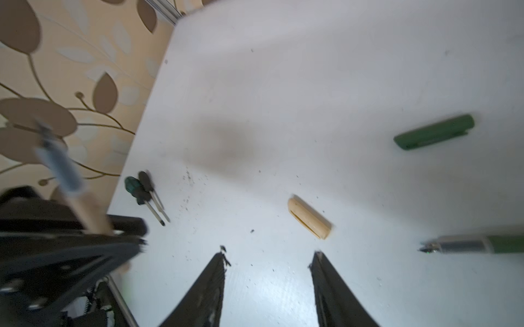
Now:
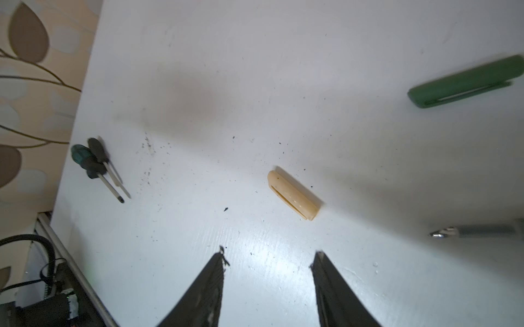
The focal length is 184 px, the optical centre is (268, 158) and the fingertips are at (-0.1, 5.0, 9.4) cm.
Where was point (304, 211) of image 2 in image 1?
[317, 232]
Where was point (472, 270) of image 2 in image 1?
[457, 281]
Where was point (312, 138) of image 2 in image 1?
[323, 172]
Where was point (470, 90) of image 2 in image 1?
[438, 137]
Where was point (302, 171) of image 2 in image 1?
[315, 199]
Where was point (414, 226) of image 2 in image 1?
[407, 244]
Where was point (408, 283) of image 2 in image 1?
[407, 294]
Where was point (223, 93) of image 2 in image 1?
[252, 137]
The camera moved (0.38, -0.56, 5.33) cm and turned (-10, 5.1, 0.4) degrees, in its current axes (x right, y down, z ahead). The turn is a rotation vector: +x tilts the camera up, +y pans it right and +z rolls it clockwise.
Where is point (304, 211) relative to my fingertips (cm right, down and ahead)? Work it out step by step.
Match in image 1: (317, 232)
Lens distortion: small, but non-square pixels can throw off triangulation
Depth ≈ 16.6 cm
Right of the camera ≈ 3.2 cm
Down from the camera ≈ 4.5 cm
Offset = (right, down, depth) − fingertips = (3.2, 4.5, 16.6) − (-0.1, 5.0, 9.4) = (3.3, -0.5, 7.2) cm
Between the fingers? no
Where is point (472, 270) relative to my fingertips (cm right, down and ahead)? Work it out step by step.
Match in image 1: (457, 281)
Lens distortion: small
Without the rotation = (457, 281) rotated by (10, -5.1, -0.4) degrees = (413, 231)
Shift in x = 413 − 472 = -59 px
Pixels from centre = 413 − 268 = 145 px
Depth = (focal length × move right − pixels from centre × move ahead) ÷ shift = (184 × 0.38 − 145 × 5.33) ÷ (-59) = (69.92 − 772.85) ÷ (-59) = -702.93 ÷ (-59) = 11.9 cm
Right of the camera ≈ 13.3 cm
Down from the camera ≈ 6.9 cm
Offset = (right, down, depth) − fingertips = (13.3, 6.9, 11.9) − (-0.1, 5.0, 9.4) = (13.4, 1.9, 2.5) cm
Between the fingers? no
